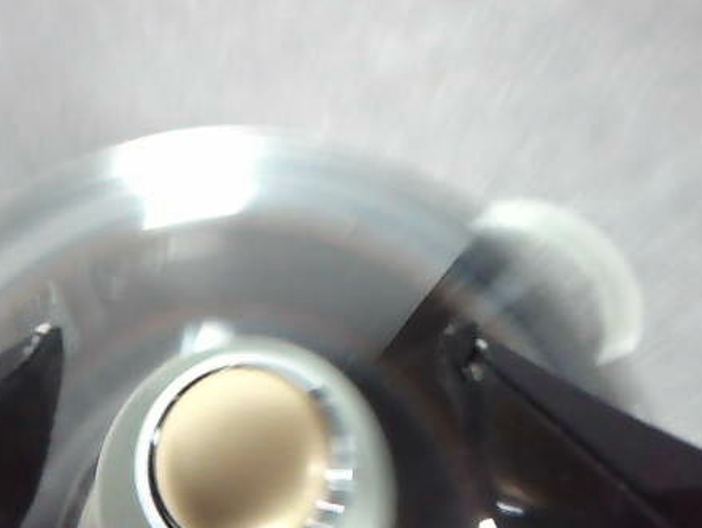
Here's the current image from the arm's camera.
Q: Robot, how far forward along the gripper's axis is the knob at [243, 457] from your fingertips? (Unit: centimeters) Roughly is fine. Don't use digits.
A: two centimetres
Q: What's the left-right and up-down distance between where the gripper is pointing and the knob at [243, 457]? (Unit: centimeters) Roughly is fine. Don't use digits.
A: left zero centimetres, then down four centimetres
